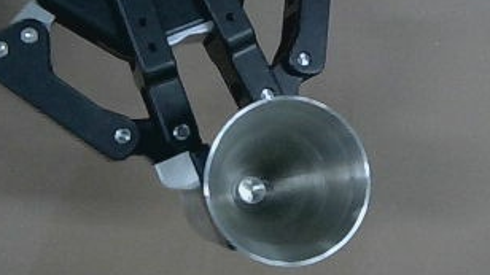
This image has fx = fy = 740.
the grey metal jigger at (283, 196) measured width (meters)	0.046
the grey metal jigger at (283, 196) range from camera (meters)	0.225
